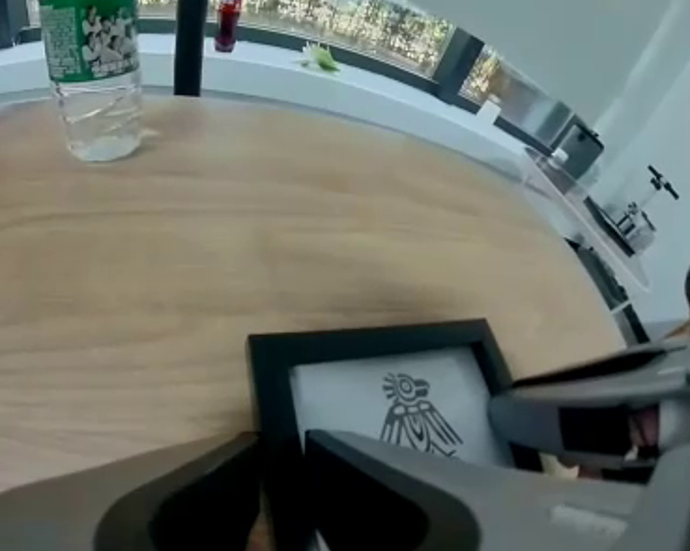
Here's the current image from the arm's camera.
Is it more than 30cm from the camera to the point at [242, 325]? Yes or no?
no
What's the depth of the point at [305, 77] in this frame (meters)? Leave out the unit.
0.704
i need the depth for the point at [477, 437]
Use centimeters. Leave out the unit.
14.5
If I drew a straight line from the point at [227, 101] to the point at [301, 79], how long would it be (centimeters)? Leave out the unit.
56.8
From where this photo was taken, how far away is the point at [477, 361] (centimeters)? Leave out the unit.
17.2
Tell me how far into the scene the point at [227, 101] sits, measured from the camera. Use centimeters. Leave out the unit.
26.7
